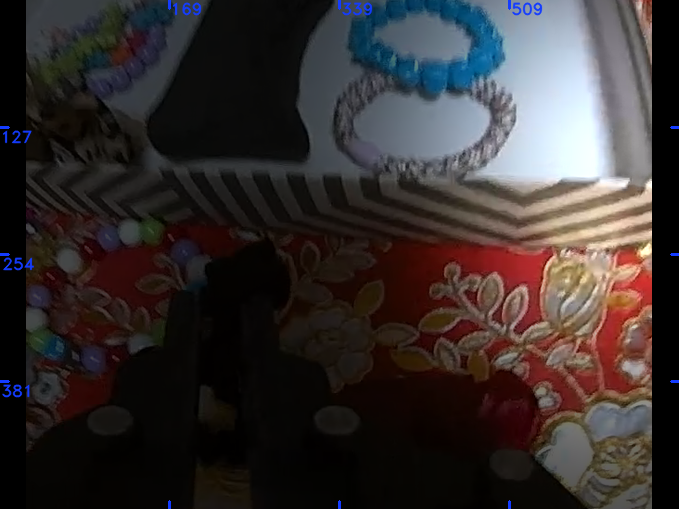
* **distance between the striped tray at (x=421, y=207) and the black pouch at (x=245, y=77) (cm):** 8
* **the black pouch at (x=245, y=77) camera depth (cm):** 19
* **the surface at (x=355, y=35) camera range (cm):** 22
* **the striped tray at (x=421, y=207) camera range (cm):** 16
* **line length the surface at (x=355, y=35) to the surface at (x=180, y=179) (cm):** 10
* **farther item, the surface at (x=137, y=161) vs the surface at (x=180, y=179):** surface at (x=137, y=161)
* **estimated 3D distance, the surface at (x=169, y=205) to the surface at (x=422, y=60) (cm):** 11
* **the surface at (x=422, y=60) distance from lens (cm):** 21
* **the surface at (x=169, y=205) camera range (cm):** 19
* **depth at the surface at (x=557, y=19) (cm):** 21
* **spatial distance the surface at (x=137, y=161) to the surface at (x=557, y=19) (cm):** 18
